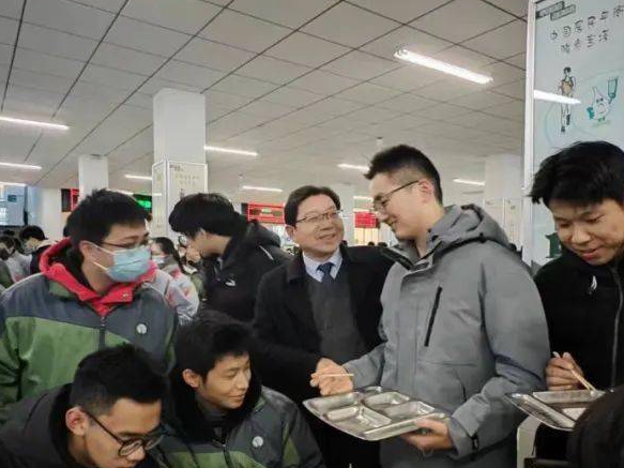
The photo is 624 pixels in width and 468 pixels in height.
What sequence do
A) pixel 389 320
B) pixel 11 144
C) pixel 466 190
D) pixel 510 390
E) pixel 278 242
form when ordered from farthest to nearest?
pixel 466 190 > pixel 11 144 > pixel 278 242 > pixel 389 320 > pixel 510 390

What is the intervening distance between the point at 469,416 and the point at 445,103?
5.43 m

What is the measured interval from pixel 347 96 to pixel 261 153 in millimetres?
3634

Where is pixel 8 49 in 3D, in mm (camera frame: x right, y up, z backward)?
(-2709, 1597, -4896)

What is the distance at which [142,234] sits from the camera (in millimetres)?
1794

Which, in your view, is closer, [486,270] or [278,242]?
[486,270]

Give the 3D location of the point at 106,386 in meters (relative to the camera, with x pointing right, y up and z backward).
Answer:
(-0.47, -0.36, -1.15)

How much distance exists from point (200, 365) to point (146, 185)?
1251 centimetres

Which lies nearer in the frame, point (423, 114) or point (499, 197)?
point (423, 114)

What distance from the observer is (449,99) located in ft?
19.9

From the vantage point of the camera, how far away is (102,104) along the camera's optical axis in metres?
6.52

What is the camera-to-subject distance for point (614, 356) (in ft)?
4.48

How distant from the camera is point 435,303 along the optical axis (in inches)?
58.3

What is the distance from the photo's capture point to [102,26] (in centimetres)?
436

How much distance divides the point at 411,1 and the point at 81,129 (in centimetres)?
556

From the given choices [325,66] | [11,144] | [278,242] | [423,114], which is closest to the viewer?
[278,242]

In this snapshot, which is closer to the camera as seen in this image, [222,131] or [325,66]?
[325,66]

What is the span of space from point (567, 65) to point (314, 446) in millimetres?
1830

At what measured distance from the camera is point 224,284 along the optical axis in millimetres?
2782

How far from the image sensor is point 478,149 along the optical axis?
28.9ft

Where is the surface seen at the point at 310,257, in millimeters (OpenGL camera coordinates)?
(-2, -115, -2218)

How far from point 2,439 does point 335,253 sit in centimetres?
139

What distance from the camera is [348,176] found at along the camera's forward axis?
472 inches
